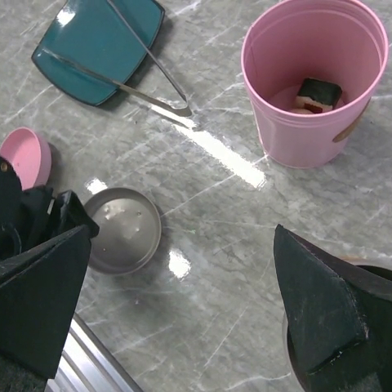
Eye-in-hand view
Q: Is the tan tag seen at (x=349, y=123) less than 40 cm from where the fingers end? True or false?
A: True.
